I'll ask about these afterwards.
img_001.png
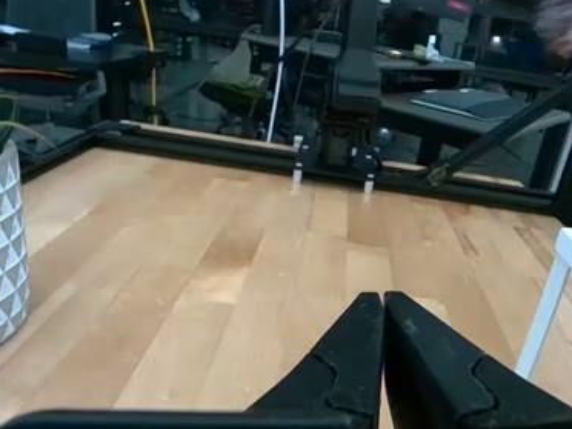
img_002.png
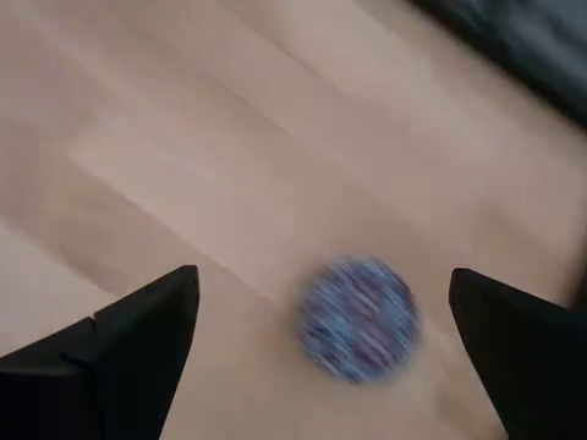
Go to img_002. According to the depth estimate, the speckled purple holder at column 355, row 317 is 20.9 cm from the camera.
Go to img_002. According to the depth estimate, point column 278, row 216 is 24.3 cm from the camera.
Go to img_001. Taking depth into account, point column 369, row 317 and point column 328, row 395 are 2.9 cm apart.
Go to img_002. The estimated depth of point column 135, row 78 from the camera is 24.5 cm.
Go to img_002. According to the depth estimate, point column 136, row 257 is 22.0 cm from the camera.
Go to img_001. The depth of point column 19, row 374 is 33.0 cm.
